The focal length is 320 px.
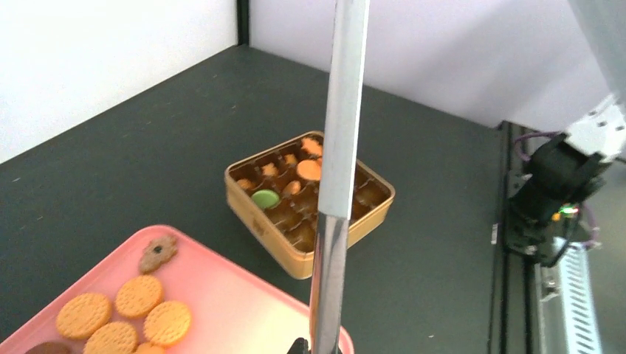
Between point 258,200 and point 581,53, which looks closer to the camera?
point 258,200

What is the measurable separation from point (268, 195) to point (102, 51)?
0.428 meters

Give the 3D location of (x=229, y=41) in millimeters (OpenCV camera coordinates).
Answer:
(-239, -381, 882)

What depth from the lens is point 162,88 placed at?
2.223ft

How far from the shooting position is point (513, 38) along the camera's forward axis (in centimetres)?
65.5

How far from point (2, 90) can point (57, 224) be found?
0.745 ft

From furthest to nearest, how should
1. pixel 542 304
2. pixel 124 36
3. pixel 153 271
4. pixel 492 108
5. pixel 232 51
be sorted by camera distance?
pixel 232 51
pixel 492 108
pixel 124 36
pixel 542 304
pixel 153 271

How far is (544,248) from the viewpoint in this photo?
1.546ft

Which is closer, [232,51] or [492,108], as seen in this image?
[492,108]

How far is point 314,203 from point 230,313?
0.575ft

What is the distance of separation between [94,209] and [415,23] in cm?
71.4

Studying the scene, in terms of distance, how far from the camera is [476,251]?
469 mm

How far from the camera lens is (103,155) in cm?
51.6

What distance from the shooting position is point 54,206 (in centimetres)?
43.4

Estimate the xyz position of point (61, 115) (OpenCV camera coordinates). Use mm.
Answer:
(-440, -111, 549)

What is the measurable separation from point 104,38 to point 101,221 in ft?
1.146

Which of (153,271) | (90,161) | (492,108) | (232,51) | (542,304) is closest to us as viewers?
(153,271)

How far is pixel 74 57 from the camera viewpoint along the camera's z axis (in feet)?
1.746

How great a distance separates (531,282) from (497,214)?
125 millimetres

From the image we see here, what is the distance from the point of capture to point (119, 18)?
0.576 meters

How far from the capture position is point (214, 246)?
16.56 inches

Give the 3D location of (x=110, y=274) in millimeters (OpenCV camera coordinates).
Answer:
(-241, 112, 373)
